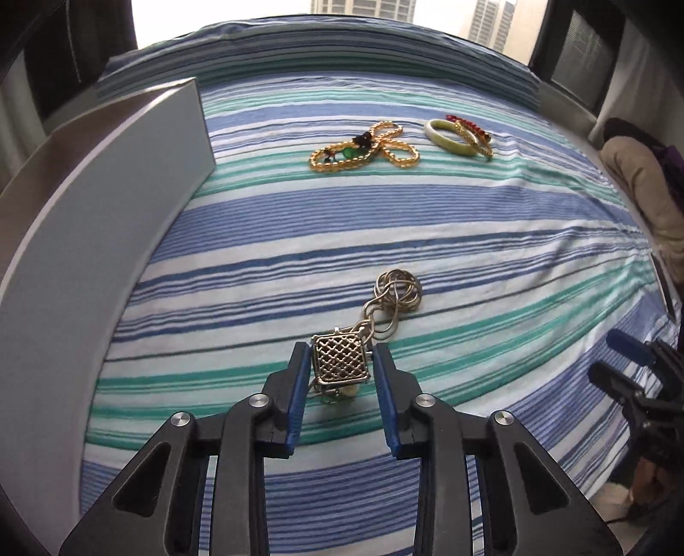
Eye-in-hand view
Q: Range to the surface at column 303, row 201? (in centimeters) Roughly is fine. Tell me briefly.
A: Close to 20 cm.
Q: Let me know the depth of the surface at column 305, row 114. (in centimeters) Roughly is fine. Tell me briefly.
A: Estimated at 29 cm.
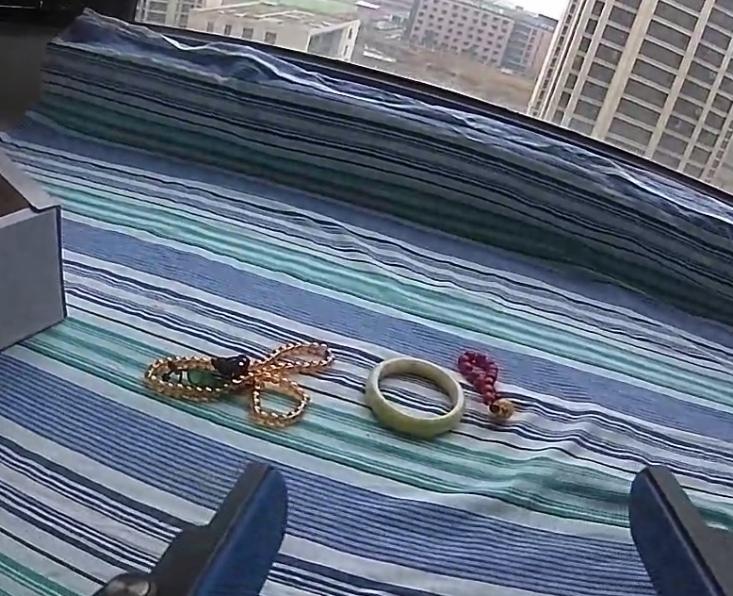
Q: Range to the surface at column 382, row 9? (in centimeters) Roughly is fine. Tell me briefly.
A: Close to 77 cm.
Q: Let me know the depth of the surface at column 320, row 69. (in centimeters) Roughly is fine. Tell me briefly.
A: Estimated at 76 cm.
